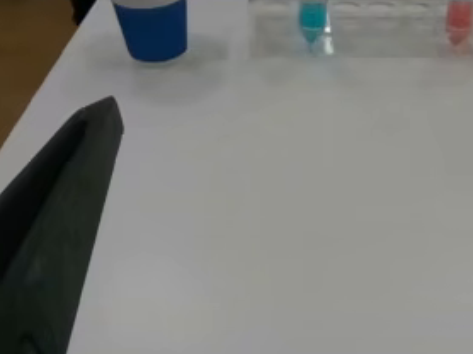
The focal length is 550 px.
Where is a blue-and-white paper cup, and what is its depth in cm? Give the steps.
Location: (157, 38)
Edge pixels: (114, 7), (186, 7)
Size in the image = 186 - 114 = 72 px
True size ≈ 6.5 cm
Distance = focal length * true size / size in the image = 550 * 6.5 / 72 = 49.7 cm
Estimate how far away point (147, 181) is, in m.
0.424
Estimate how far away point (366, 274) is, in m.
0.359
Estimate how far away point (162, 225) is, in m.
0.390
